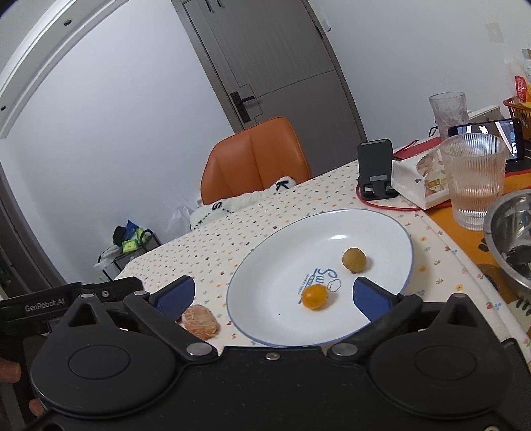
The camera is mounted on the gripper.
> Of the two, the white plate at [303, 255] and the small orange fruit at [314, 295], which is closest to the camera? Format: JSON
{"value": "small orange fruit"}
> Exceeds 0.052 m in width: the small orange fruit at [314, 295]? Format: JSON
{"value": false}
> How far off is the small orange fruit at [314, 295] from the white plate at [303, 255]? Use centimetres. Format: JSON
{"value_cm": 9.2}
